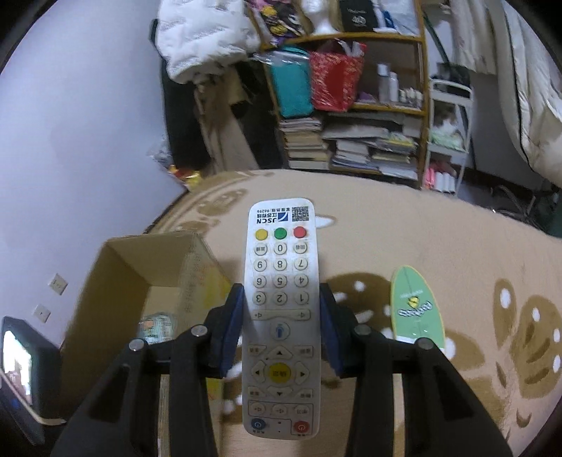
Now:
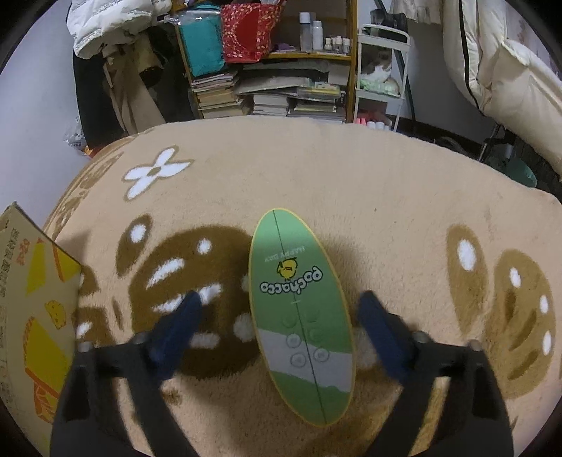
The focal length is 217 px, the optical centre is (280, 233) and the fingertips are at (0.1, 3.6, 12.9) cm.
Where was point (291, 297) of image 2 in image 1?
[415, 318]
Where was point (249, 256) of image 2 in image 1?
[391, 293]
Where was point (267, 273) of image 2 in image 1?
[402, 304]
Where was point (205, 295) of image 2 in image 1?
[361, 317]
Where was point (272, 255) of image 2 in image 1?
[404, 294]
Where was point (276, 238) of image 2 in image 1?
[406, 284]
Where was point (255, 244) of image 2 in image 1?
[395, 286]
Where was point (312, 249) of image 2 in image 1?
[426, 292]
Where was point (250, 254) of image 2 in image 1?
[391, 292]
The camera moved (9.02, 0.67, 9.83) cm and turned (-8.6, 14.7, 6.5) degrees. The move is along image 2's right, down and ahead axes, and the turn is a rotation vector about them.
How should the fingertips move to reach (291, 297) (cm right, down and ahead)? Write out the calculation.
Match in image 1: (415, 318)
Lens distortion: too large to triangulate
Depth by eye ≈ 12.3 cm
Right of the camera = (x - centre x) × depth / focal length = (291 - 280) × 12.3 / 217 = 0.6 cm
Down from the camera = (y - centre y) × depth / focal length = (297 - 233) × 12.3 / 217 = 3.6 cm
Offset = (right, down, depth) - fingertips = (0.6, 3.6, 12.3) - (0.1, 3.6, 12.9) = (0.5, 0.0, -0.6) cm
If I closed now, would that point be between the fingertips? yes
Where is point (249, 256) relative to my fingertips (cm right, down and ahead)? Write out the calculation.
Match in image 1: (391, 293)
Lens distortion: too large to triangulate
Depth by eye ≈ 14.7 cm
Right of the camera = (x - centre x) × depth / focal length = (249 - 280) × 14.7 / 217 = -2.1 cm
Down from the camera = (y - centre y) × depth / focal length = (256 - 233) × 14.7 / 217 = 1.6 cm
Offset = (right, down, depth) - fingertips = (-2.1, 1.6, 14.7) - (0.1, 3.6, 12.9) = (-2.2, -2.0, 1.8) cm
If I closed now, would that point be between the fingertips? no
